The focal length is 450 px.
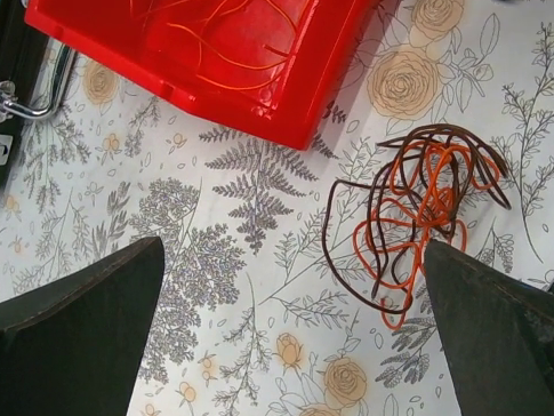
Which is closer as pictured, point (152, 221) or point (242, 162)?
point (242, 162)

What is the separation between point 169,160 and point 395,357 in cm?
19.8

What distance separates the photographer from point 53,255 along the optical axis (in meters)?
0.39

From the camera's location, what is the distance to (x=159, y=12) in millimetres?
314

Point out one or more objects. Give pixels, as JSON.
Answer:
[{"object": "cables", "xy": [419, 207]}, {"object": "red tray", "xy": [177, 77]}]

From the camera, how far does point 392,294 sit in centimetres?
24.9

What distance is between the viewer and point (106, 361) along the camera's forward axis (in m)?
0.11

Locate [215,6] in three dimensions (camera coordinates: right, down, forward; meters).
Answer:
(-0.040, -0.132, 0.291)

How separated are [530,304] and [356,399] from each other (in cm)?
19.8

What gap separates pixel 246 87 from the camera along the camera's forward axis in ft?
0.93

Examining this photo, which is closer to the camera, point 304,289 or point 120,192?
point 304,289

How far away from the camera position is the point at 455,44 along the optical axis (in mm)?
224

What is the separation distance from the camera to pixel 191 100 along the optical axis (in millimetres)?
211

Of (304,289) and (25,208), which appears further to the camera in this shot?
(25,208)

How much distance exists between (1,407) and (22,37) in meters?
0.37

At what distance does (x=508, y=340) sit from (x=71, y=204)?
360mm

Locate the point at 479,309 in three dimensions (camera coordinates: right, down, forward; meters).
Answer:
(0.048, 0.024, 0.104)

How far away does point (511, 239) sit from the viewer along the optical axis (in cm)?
21.7
